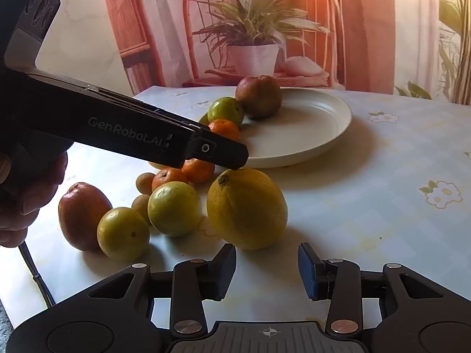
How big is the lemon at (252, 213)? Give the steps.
Real size ≈ 5.2 cm
Endpoints: (217, 178), (277, 239)
Apparent size = √((277 - 217)² + (239 - 178)²) = 86 px
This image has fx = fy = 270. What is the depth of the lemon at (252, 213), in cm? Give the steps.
Distance = focal length × real size / apparent size = 270 × 5.2 / 86 = 16.3 cm
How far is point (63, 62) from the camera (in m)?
0.752
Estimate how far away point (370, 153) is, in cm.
28.1
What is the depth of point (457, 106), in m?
0.358
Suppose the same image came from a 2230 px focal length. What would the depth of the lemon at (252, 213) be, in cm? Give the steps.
Distance = focal length × real size / apparent size = 2230 × 5.2 / 86 = 134.8 cm
